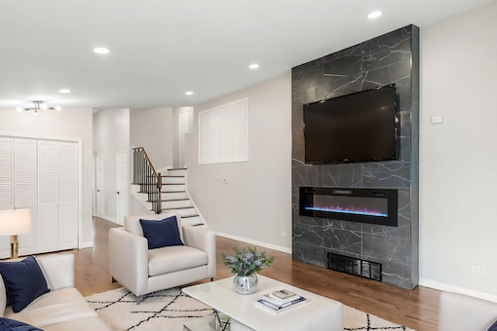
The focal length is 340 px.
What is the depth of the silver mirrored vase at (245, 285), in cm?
259.4
